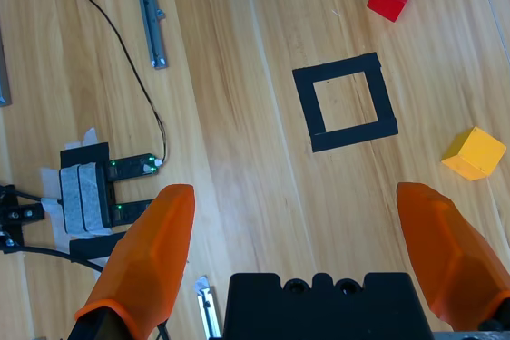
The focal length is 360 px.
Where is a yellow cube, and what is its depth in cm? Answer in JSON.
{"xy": [475, 154], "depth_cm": 36.9}
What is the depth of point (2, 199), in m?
0.383
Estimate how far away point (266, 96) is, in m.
0.416
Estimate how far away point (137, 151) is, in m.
0.407
